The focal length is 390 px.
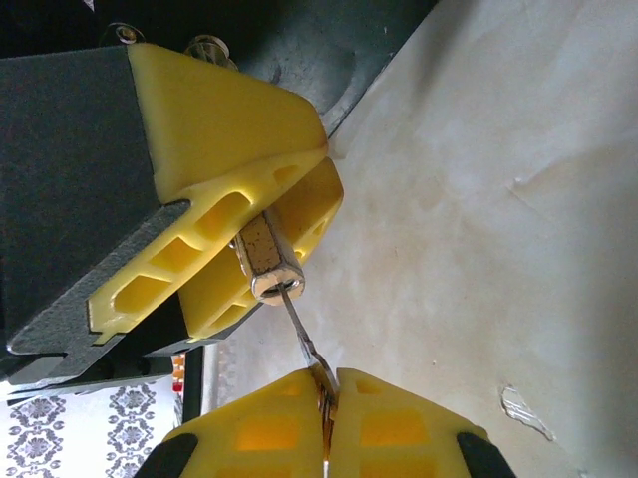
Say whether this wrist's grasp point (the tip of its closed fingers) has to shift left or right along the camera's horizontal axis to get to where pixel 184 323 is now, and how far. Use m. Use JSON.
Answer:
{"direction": "left", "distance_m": 0.039}

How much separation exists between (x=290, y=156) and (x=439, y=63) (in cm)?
5.7

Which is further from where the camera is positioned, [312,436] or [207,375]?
[207,375]

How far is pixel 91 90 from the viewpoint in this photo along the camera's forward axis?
0.072m

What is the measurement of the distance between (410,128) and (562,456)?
0.088 metres

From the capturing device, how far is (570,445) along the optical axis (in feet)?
0.225

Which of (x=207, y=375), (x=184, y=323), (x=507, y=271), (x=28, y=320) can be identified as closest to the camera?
(x=28, y=320)

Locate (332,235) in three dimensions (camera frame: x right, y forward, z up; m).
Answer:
(0.005, 0.160, 0.003)

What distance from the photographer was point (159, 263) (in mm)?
75

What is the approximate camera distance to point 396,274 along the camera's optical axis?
119 mm

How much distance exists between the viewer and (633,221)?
6.2cm

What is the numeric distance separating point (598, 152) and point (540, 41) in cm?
2.8

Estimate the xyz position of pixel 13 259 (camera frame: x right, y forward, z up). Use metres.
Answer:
(-0.051, 0.065, -0.003)

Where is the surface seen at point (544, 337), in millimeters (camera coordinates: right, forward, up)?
(43, 74, -18)

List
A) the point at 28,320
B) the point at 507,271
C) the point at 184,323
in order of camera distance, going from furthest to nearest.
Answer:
the point at 184,323
the point at 507,271
the point at 28,320

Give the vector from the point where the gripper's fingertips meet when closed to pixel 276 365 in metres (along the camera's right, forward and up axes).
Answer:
(-0.024, 0.120, -0.032)

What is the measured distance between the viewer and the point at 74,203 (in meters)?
0.066

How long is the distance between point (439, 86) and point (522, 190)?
0.042 m

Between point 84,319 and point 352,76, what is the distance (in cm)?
10.8

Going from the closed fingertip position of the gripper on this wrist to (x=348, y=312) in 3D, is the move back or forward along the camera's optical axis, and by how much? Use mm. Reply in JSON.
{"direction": "forward", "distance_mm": 51}

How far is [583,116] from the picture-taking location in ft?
0.229

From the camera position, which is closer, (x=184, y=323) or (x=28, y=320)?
(x=28, y=320)

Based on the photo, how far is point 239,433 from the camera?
6.8cm

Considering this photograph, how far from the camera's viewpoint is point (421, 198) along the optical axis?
0.110 m

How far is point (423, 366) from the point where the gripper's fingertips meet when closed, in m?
0.030

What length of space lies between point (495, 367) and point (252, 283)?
5.5cm

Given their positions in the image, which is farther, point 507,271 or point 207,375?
point 207,375
